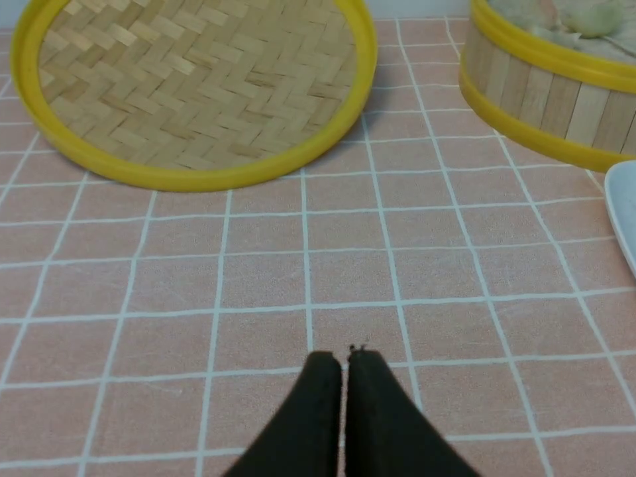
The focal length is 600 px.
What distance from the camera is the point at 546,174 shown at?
39.8cm

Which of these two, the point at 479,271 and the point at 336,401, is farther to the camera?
the point at 479,271

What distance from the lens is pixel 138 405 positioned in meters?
0.270

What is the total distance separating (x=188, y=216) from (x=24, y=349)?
11.9 centimetres

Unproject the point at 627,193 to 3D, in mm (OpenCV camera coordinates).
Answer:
(183, -26, 352)

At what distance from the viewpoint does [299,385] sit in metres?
0.097

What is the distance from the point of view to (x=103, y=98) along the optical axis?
1.420ft

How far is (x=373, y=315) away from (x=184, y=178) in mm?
157

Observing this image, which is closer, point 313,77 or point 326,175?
point 326,175

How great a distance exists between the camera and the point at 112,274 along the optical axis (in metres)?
0.332

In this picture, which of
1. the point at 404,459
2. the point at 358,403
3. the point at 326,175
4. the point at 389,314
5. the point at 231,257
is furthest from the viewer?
the point at 326,175

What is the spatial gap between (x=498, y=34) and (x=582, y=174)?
11.2 cm

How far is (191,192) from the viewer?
1.274 feet

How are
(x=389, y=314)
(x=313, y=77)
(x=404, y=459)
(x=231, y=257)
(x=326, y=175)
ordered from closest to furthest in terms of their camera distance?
(x=404, y=459)
(x=389, y=314)
(x=231, y=257)
(x=326, y=175)
(x=313, y=77)

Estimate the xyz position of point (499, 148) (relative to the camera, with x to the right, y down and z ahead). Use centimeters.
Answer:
(12.9, -6.4, 42.4)

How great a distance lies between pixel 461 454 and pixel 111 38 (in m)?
0.394

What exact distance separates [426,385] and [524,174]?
18.8 centimetres

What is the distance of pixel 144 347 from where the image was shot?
295 millimetres

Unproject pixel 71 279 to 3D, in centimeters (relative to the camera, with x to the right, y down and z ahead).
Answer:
(-13.4, 2.3, 32.9)

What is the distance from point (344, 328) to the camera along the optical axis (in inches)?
11.90

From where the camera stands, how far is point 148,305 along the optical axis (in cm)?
31.5

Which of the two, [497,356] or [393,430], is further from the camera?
[497,356]

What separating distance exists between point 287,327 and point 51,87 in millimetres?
258
